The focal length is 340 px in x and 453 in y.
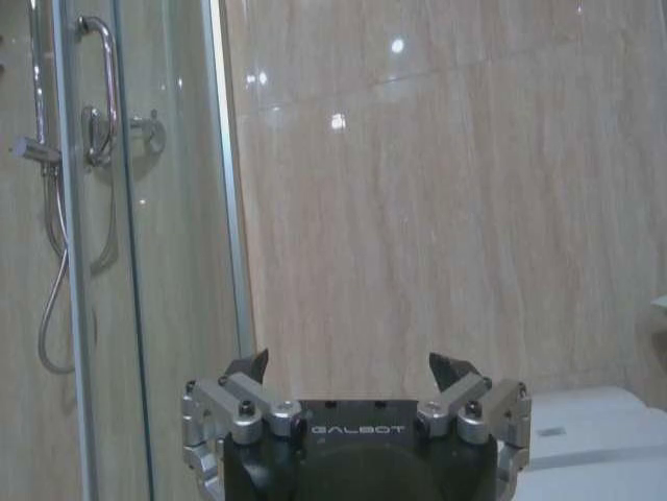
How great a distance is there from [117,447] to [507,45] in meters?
0.983

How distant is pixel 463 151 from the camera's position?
0.817m

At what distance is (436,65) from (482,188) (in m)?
0.259

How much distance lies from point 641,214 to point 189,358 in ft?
3.198

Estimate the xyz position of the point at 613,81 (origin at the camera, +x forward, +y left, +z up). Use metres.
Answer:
(0.778, -0.653, 0.302)

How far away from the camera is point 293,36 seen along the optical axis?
0.891 metres

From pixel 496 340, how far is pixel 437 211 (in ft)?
0.856

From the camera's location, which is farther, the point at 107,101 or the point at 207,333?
the point at 207,333

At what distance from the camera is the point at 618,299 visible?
733 millimetres

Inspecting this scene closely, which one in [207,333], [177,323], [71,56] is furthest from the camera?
[207,333]

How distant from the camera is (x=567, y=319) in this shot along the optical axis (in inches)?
29.44

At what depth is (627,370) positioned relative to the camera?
2.356 ft

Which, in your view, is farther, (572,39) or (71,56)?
(572,39)

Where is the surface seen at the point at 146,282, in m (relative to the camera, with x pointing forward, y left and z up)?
(0.496, 0.276, -0.031)

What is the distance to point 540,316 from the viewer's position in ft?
2.483

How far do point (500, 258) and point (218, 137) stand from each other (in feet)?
2.329

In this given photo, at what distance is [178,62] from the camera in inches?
28.11

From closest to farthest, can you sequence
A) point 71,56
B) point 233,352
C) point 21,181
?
point 71,56 < point 233,352 < point 21,181

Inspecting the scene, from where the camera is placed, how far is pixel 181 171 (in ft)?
2.161

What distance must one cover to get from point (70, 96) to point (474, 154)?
0.777 m

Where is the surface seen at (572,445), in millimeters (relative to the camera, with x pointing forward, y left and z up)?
(484, -347, -207)

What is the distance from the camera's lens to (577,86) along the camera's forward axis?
0.789 m
